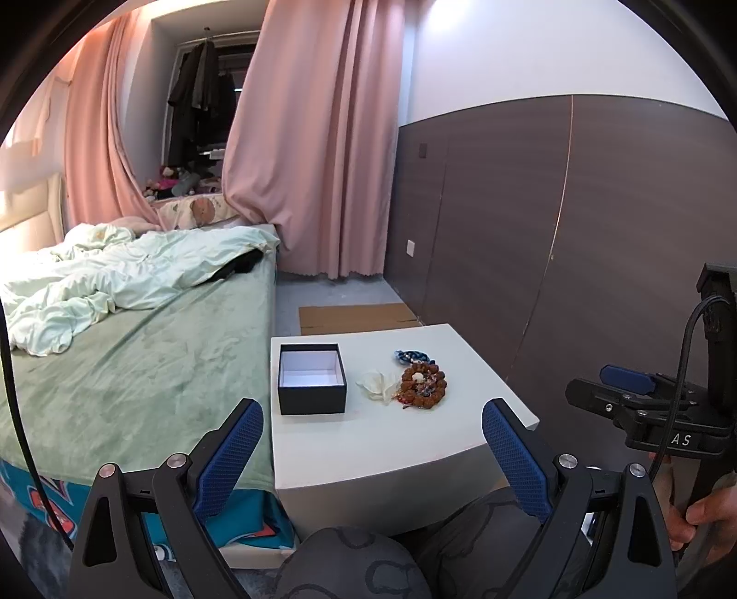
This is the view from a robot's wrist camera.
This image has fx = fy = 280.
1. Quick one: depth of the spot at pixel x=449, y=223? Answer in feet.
4 feet
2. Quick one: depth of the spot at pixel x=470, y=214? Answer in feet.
4 feet
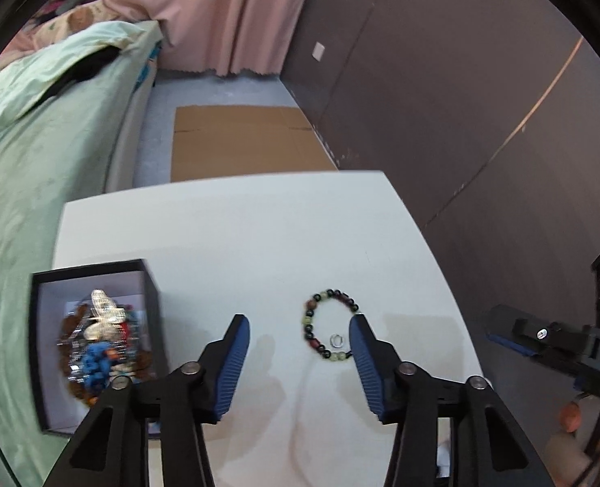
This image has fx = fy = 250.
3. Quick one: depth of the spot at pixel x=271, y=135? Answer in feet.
4 feet
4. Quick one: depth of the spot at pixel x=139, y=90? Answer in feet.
2 feet
